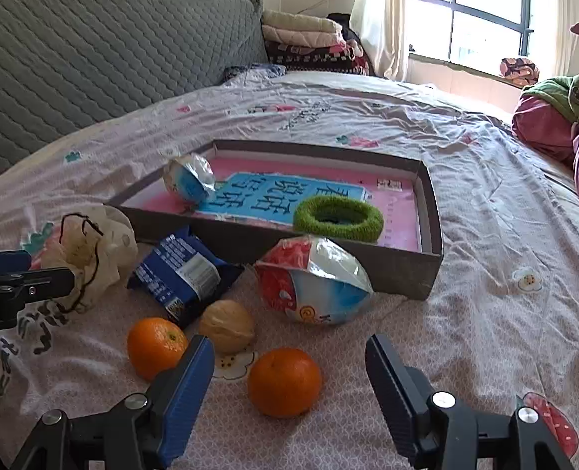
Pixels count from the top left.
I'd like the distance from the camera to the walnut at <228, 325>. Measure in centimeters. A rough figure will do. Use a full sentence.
The distance between the lens and the walnut at <228, 325> is 17 centimeters.
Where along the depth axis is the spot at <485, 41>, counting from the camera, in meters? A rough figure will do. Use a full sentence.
The spot at <485, 41> appears at a camera distance of 2.37 meters.
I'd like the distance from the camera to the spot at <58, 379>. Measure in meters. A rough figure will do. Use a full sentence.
Along the camera's viewing axis, the spot at <58, 379> is 0.14 meters out.
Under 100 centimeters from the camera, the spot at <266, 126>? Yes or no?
yes
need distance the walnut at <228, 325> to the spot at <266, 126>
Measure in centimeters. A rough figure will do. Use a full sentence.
Taking depth into account, the walnut at <228, 325> and the spot at <266, 126> are 49 centimeters apart.
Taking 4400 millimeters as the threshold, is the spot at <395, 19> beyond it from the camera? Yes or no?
no
